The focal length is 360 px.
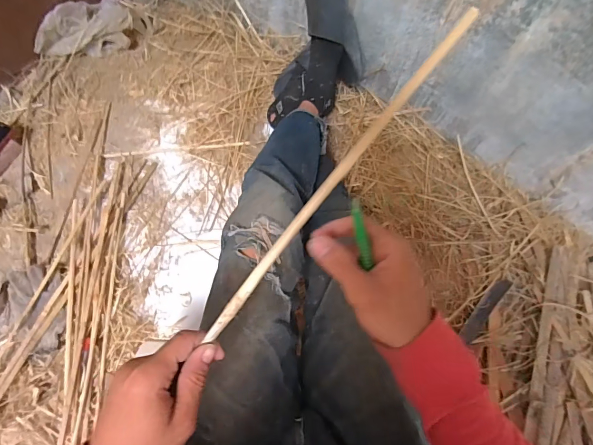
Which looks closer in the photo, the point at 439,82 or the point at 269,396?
the point at 269,396

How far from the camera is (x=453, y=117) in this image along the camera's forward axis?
935mm

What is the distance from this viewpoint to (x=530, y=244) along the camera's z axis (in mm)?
906

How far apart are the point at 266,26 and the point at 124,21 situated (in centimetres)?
38.5

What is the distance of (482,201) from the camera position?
962 millimetres

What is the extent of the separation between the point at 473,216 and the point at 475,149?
0.18 meters

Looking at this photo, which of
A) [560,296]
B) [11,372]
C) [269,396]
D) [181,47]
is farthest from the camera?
[181,47]

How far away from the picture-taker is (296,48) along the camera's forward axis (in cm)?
103.9

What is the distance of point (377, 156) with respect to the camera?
3.173ft

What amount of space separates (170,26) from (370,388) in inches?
45.21

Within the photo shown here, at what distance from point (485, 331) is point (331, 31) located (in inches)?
29.30

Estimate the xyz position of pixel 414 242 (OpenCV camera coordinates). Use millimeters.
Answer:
(293, 50, 905)

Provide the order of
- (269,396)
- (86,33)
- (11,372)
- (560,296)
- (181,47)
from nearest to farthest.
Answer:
(269,396) → (11,372) → (560,296) → (86,33) → (181,47)

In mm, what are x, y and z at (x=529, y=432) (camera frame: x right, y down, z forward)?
(455, 411, 702)

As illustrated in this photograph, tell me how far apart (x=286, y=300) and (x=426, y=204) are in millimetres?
564

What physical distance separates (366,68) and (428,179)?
325 millimetres

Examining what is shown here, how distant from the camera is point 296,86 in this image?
948 mm

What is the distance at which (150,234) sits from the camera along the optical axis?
0.88m

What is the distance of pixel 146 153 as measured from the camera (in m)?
0.96

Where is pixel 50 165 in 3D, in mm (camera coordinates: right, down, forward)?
(-625, -144, 923)

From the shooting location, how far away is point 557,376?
0.76m

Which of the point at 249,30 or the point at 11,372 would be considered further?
the point at 249,30
